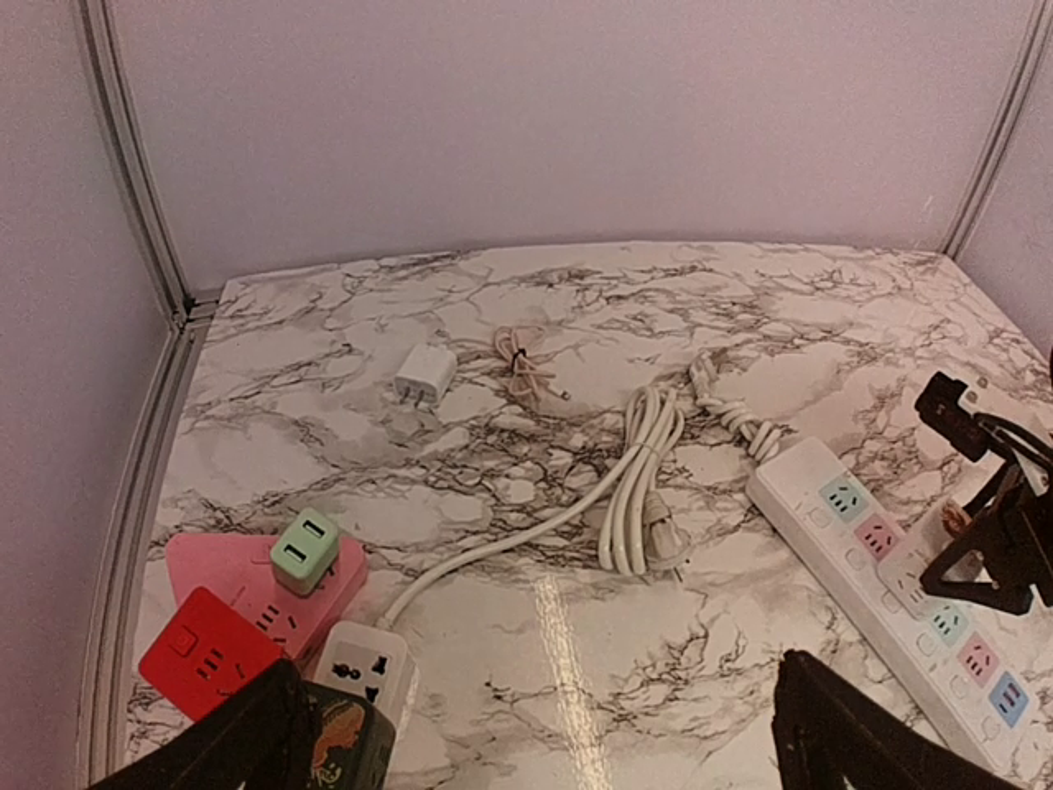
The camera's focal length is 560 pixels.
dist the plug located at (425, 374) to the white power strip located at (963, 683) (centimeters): 47.7
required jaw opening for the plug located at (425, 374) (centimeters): 4.2
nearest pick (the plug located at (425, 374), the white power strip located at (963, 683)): white power strip
